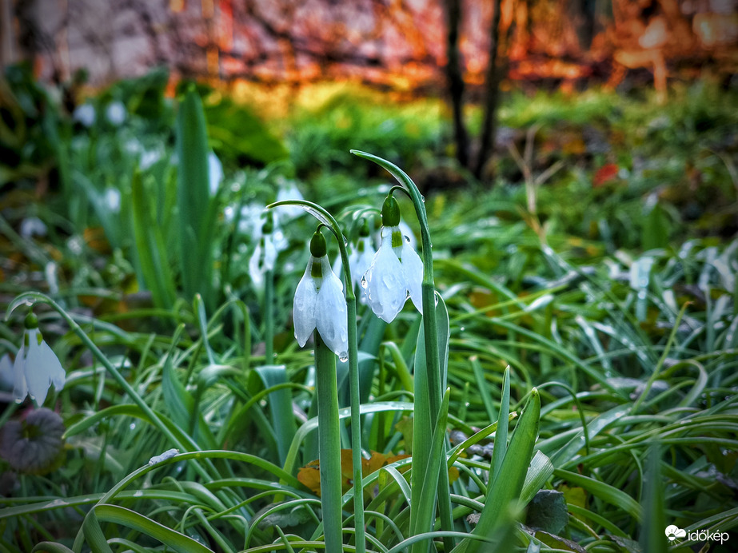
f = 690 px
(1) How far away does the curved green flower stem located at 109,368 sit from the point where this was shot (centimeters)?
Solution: 20.6 centimeters
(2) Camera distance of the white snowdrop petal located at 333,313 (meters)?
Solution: 0.154 meters
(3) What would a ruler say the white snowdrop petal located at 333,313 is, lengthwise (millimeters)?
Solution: 23 millimeters
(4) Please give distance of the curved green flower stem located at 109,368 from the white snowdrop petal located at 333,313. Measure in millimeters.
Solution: 89 millimeters
